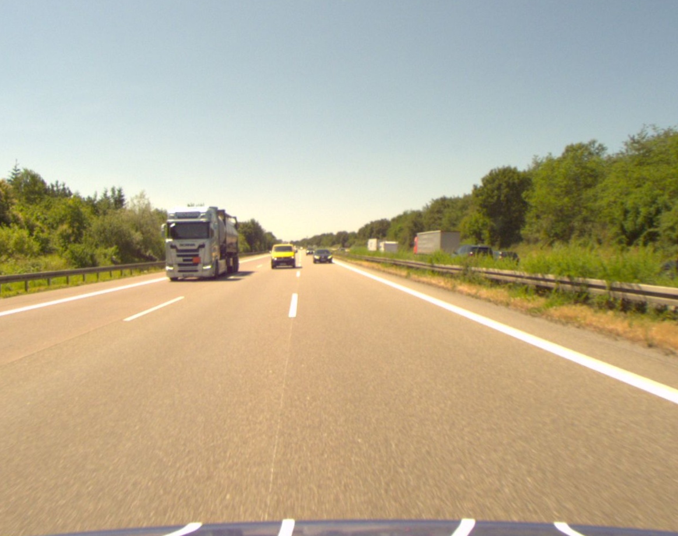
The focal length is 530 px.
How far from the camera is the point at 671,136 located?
171ft

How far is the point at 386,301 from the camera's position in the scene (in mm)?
15524

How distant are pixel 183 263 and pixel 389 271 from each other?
40.7ft

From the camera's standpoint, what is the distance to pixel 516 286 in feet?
53.3

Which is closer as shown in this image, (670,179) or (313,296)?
(313,296)

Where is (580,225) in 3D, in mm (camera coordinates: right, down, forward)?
(24821, -4548, 58464)

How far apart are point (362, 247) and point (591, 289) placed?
44.4m

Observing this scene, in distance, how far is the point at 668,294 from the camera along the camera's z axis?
31.3 feet

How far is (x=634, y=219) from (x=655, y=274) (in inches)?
1636

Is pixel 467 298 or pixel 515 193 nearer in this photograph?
pixel 467 298

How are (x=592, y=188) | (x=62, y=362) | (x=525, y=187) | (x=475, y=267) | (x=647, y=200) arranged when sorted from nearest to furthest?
(x=62, y=362)
(x=475, y=267)
(x=647, y=200)
(x=592, y=188)
(x=525, y=187)

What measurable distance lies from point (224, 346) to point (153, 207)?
43715 mm

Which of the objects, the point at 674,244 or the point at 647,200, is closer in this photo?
the point at 674,244

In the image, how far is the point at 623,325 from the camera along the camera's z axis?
33.2 ft

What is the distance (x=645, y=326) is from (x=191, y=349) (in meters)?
7.80

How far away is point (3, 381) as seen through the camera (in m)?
6.69

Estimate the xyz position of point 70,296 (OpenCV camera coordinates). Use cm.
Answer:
(-1037, 109, 1942)

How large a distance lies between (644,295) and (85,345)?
1009cm

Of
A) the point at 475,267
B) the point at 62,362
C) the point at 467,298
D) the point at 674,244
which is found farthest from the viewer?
the point at 674,244

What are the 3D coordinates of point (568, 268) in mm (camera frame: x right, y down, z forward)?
(5320, -7, 13189)

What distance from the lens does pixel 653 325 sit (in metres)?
9.70

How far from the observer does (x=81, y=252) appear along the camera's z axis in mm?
34862

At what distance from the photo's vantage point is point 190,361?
7.84 m
